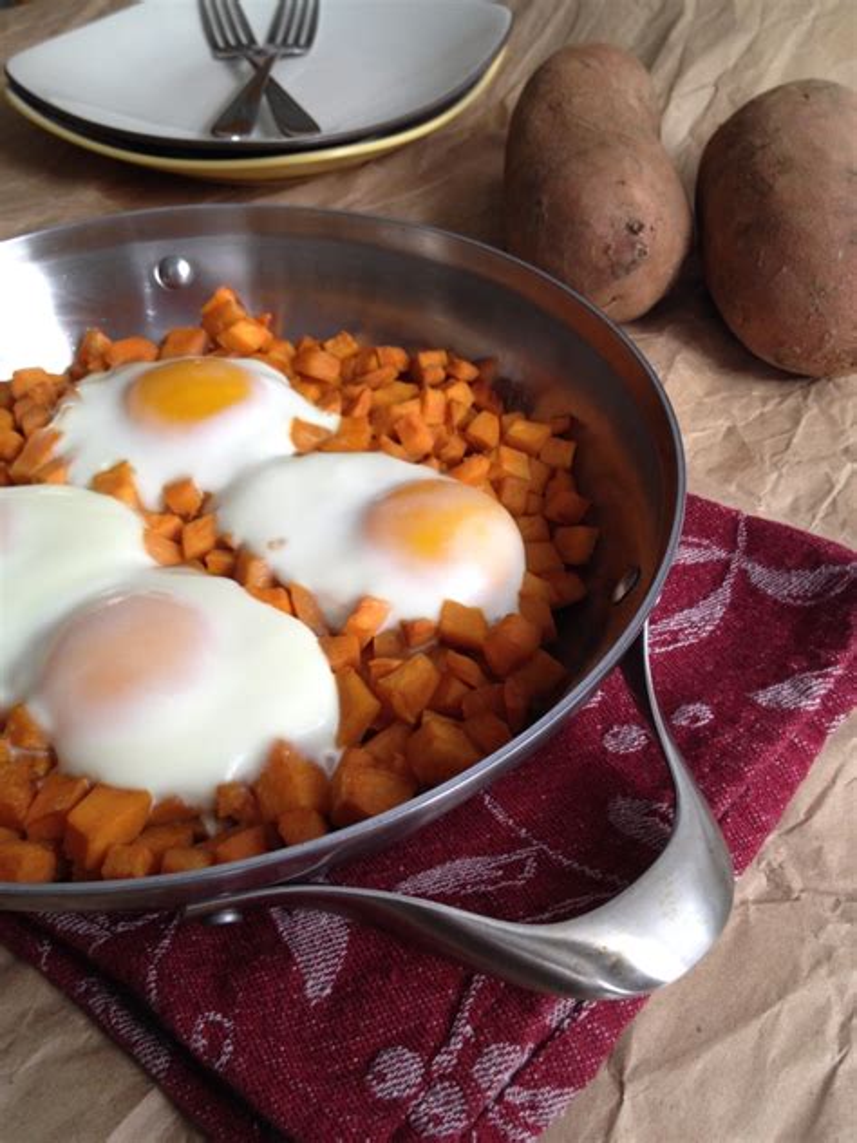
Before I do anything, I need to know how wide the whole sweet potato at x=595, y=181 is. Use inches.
About 2.7 in across.
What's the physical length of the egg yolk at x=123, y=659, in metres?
Roughly 0.052 m.
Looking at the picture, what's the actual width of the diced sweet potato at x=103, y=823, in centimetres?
Looks like 1.6 cm.
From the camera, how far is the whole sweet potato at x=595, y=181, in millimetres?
696 mm, roughly.
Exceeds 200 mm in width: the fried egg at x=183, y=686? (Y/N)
N
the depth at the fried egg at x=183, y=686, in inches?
It's about 20.1 in away.
